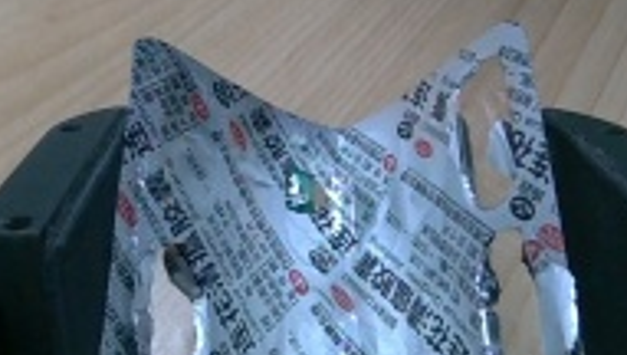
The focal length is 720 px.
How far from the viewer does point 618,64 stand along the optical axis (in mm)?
203

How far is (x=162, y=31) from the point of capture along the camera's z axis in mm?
193

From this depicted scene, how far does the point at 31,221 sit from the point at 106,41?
0.407 feet

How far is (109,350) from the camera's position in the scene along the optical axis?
0.294 ft

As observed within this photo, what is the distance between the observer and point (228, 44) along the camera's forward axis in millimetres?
192

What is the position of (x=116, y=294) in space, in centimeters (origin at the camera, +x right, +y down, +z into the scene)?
(-2.5, 1.5, 9.1)

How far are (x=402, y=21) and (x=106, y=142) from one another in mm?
128

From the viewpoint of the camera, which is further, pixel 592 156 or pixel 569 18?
pixel 569 18

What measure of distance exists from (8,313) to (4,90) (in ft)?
0.392

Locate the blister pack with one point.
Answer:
[349, 277]

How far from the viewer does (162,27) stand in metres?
0.193

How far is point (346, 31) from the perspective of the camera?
0.199 metres

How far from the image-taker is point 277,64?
0.190 metres

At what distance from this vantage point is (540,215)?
9.7cm

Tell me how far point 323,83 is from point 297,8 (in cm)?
2.7

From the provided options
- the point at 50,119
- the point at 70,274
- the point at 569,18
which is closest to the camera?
the point at 70,274

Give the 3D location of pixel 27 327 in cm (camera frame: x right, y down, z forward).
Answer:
(-3.0, 1.6, 7.5)

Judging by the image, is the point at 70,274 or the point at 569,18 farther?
the point at 569,18
